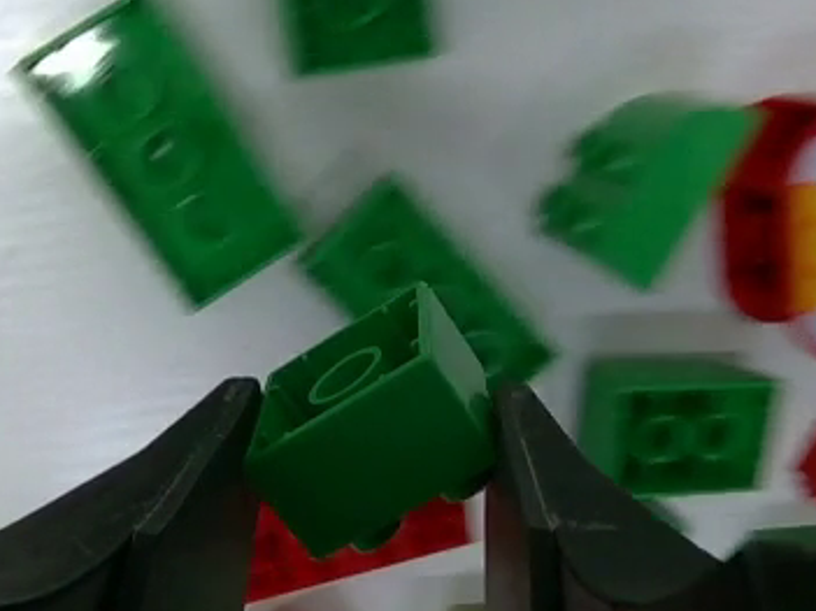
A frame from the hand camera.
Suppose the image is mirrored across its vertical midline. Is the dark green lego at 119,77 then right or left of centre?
right
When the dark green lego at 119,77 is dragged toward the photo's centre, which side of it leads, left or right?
right
